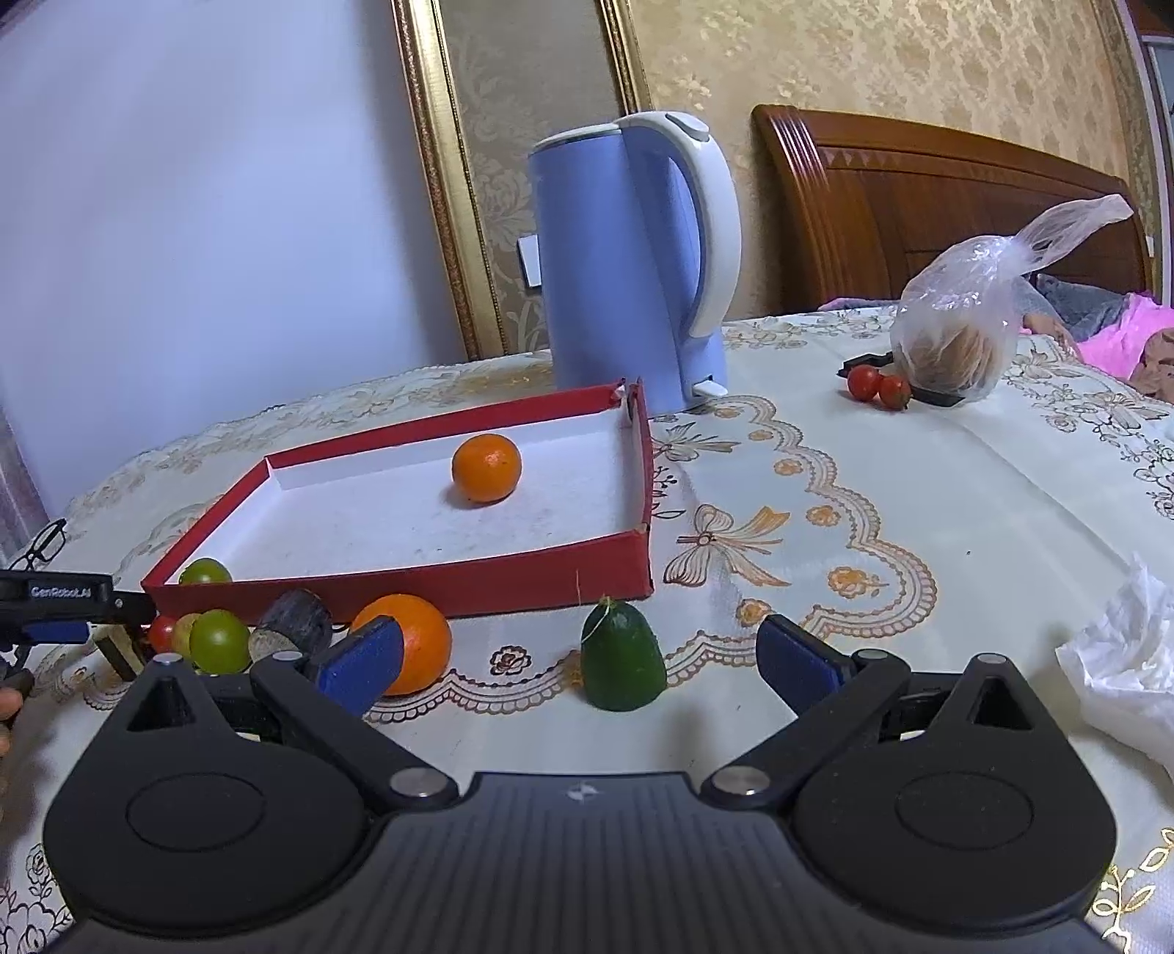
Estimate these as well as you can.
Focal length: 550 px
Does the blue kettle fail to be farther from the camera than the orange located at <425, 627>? no
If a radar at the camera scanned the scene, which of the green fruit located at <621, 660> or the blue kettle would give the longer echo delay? the blue kettle
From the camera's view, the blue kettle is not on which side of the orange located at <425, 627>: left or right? left
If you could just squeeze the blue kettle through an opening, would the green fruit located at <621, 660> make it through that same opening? yes
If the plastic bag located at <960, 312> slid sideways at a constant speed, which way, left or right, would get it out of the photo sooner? right
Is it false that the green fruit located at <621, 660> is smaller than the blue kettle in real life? no
